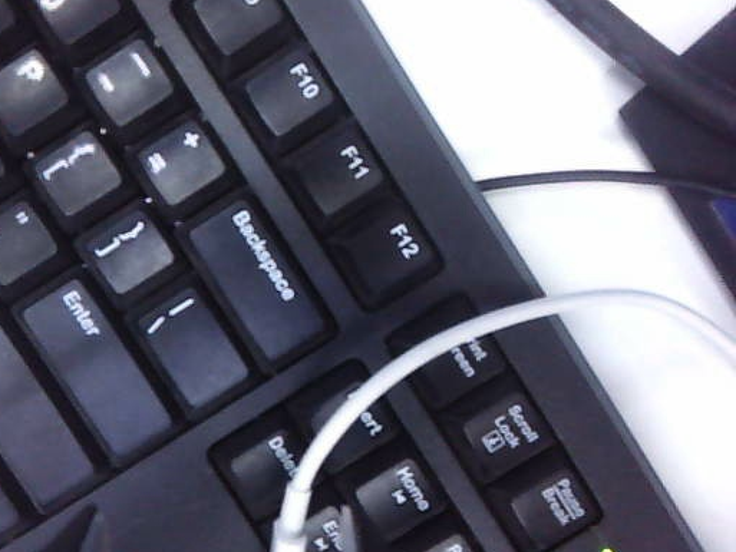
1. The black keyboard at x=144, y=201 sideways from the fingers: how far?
Close to 2.2cm to the left.
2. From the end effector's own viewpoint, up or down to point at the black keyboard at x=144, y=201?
That's a move up.
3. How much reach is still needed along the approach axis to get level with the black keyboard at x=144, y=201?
6.1cm forward.
